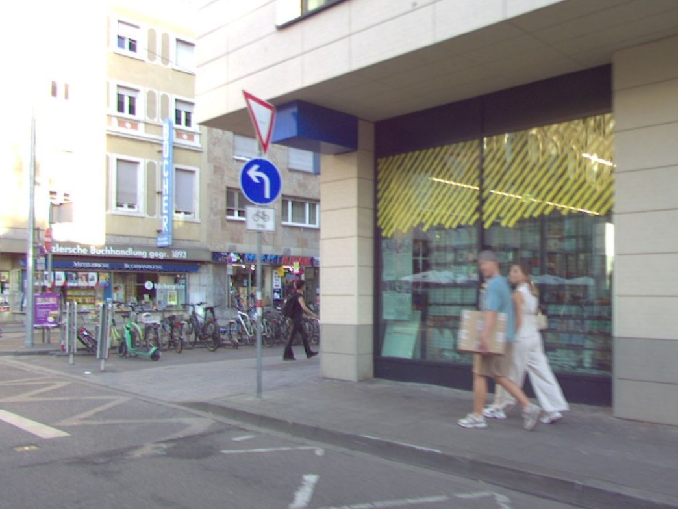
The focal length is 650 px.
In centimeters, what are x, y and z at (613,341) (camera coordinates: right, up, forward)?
(342, -105, 767)

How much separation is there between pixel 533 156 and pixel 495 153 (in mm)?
597

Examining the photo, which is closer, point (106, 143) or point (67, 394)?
point (67, 394)

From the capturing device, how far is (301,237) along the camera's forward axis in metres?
38.7

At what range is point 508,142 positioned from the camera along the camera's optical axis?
8.06m

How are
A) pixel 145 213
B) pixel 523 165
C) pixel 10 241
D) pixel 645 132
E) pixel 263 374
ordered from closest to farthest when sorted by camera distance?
1. pixel 645 132
2. pixel 523 165
3. pixel 263 374
4. pixel 10 241
5. pixel 145 213

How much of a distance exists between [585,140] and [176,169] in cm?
2893

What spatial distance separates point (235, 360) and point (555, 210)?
888 centimetres

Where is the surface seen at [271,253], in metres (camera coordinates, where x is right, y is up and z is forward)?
(-3.61, 0.03, 37.29)

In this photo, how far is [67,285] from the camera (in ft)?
99.0

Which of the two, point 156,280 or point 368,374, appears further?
point 156,280

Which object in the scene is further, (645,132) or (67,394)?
(67,394)

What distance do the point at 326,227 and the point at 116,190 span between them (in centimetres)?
2435

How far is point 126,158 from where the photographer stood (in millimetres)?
32318

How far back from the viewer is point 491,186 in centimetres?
818

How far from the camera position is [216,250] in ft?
115

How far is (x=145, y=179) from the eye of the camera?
108 feet

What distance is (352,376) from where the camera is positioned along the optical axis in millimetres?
9490

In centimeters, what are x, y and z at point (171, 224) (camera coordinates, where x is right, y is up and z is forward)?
(-779, 135, 3233)

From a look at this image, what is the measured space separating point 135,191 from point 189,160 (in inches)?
127

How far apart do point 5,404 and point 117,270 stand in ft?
75.6

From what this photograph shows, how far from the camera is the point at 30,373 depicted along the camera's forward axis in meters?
12.6

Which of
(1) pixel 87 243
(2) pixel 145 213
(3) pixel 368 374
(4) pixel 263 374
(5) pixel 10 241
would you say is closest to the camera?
(3) pixel 368 374
